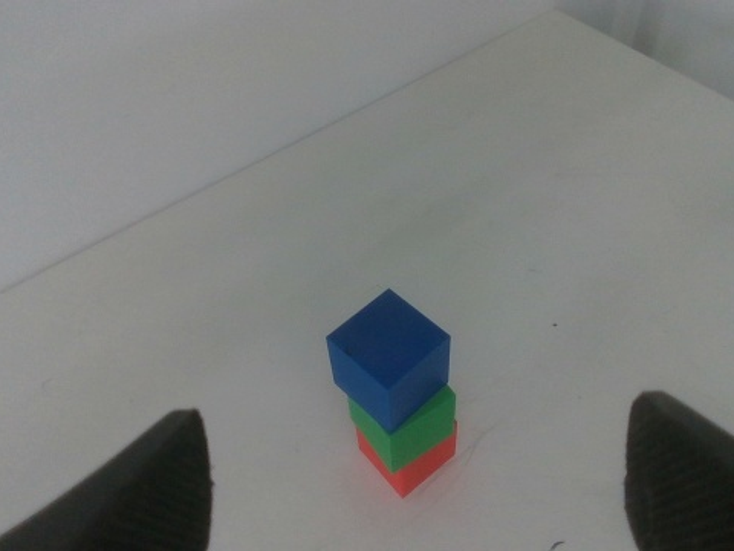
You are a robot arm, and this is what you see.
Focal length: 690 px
- viewer distance to the green cube at (407, 424): 15.9 in
- farther of the red cube at (415, 475) and the blue cube at (389, 355): the red cube
- distance the green cube at (407, 424) to the blue cube at (389, 355): 2.1 in
- the spot at (635, 294) range from camera: 22.6 in
- the spot at (155, 101) or the spot at (424, 84) farther away: the spot at (424, 84)
- the spot at (318, 262) observed depth: 25.2 in
